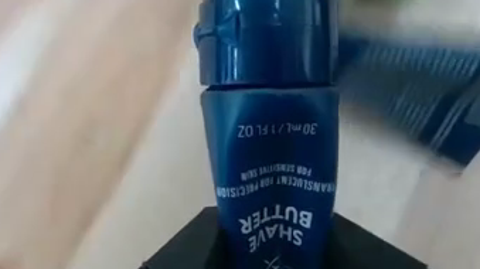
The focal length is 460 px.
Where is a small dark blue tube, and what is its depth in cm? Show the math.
Pixel: (264, 33)
Opposite edges: (215, 194), (334, 190)
Span in the image = sqrt((334 - 215)**2 + (194 - 190)**2) = 119 px
Real span ~ 2.3 cm
Distance = focal length * real span / span in the image = 460 * 2.3 / 119 = 8.9 cm
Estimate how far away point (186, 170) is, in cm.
15.2
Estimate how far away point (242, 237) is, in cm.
8.6
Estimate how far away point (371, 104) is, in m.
0.156
